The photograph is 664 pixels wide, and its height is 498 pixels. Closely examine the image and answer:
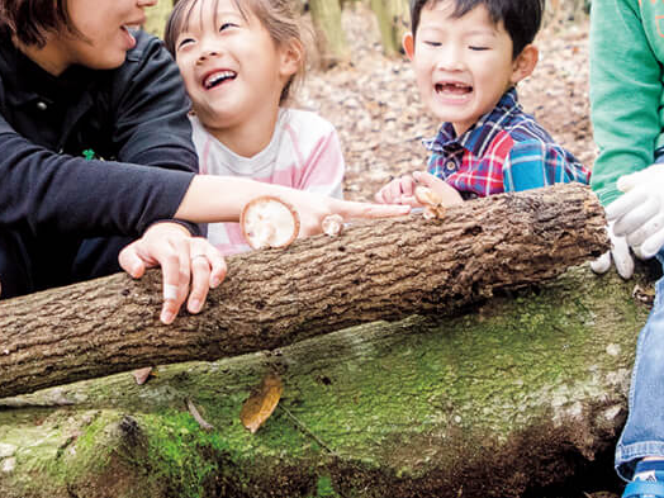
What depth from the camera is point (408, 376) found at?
2.49 metres

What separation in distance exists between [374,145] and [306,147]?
2.98 meters

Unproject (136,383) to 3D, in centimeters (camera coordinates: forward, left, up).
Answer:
(242, 43, -29)

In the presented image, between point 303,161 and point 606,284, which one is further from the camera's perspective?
point 303,161

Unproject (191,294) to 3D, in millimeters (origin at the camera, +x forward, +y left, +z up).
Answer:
(2209, 281, -90)

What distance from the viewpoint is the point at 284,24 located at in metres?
3.25

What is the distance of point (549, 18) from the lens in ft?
29.4

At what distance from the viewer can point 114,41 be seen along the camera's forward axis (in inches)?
105

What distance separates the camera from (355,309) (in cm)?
235

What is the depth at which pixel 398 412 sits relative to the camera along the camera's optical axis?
2434 millimetres

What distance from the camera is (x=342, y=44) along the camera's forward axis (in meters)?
8.45

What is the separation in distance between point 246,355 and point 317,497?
0.36 m

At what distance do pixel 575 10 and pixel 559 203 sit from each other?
724 cm

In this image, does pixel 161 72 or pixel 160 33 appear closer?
pixel 161 72

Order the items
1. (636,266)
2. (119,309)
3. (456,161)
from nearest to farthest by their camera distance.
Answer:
(119,309) < (636,266) < (456,161)

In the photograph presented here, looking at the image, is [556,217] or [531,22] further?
[531,22]

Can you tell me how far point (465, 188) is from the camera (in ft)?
10.1

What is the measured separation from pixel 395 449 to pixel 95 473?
0.65m

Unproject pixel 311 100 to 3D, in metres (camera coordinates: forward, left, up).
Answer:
(7.47, 0.14, 1.02)

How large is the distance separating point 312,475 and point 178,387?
13.8 inches

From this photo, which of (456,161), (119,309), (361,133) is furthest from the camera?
(361,133)

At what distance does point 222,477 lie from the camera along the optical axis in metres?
2.27

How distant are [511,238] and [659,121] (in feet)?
2.11
